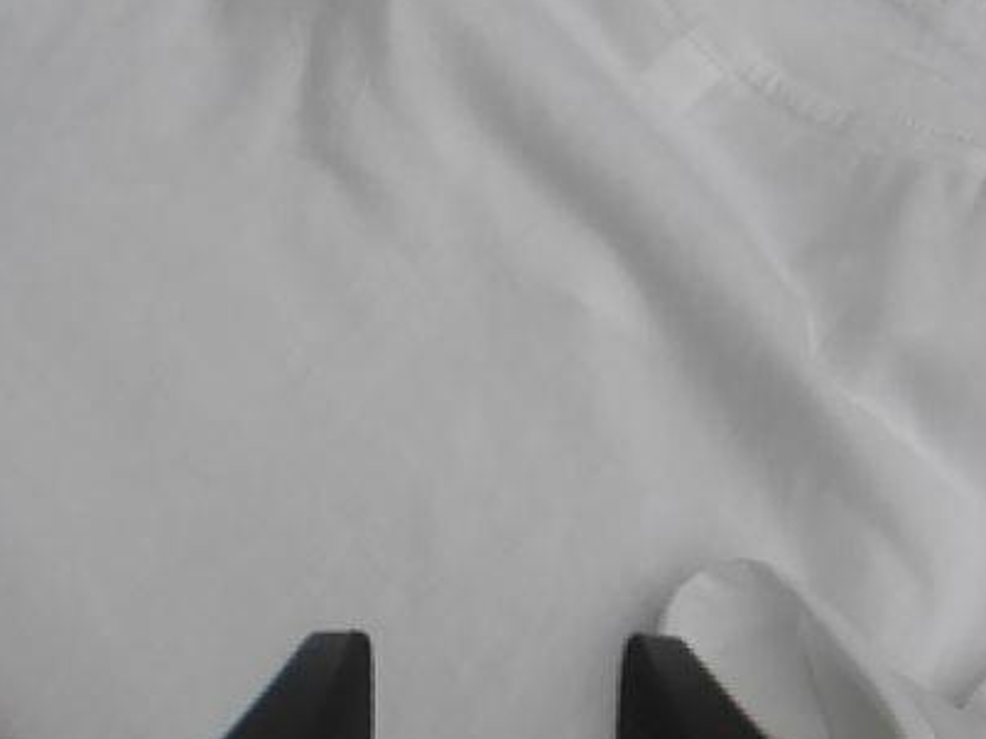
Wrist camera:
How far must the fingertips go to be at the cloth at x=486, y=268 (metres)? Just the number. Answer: 0.192
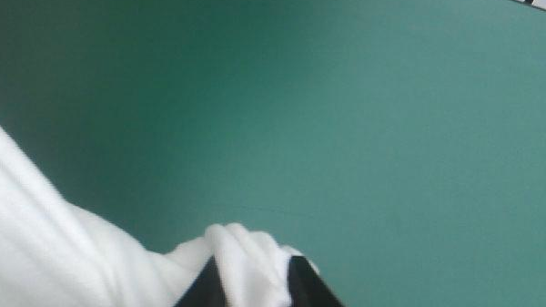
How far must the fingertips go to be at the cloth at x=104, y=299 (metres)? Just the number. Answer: 0.060
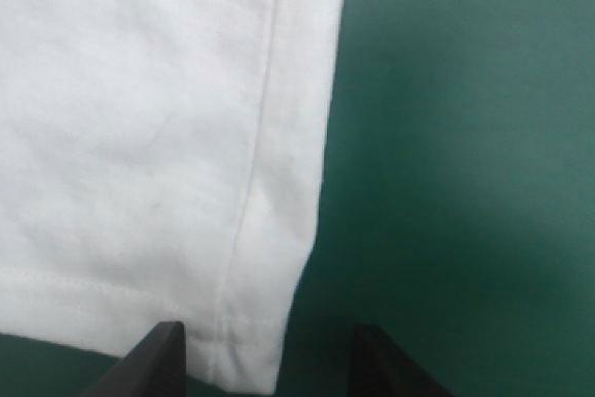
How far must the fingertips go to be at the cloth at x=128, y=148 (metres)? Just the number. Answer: 0.060
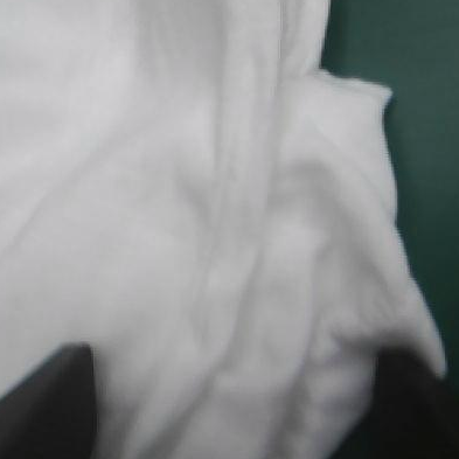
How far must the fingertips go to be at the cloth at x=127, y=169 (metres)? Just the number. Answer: 0.056
